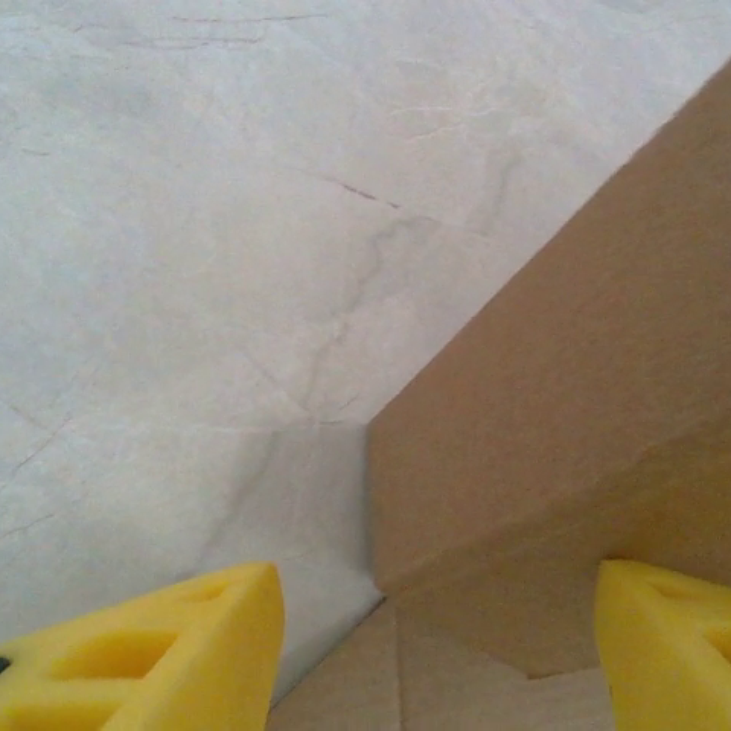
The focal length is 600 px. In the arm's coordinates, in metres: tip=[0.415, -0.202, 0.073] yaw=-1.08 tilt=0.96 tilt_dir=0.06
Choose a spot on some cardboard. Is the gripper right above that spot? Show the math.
Cardboard: pixel (690, 392)
Where the gripper would land: (321, 599)
Gap right in the picture ~ 0.008 m
Gap up in the picture ~ 0.021 m
Picture right, in the arm's axes = (cos(yaw), sin(yaw)) = (cos(-1.08), sin(-1.08)) = (0.471, -0.882)
Picture up, in the arm's axes = (-sin(yaw), cos(yaw)) = (0.882, 0.471)
Move = gap right * picture right + gap up * picture up = 0.008 * (0.471, -0.882) + 0.021 * (0.882, 0.471) = (0.022, 0.003) m
Target = tip + move = (0.415, -0.202) + (0.022, 0.003) = (0.437, -0.199) m
Length of the move = sqrt(0.022**2 + 0.003**2) = 0.022 m
Lined up (within 0.02 m)? 0.022 >= 0.02, so no
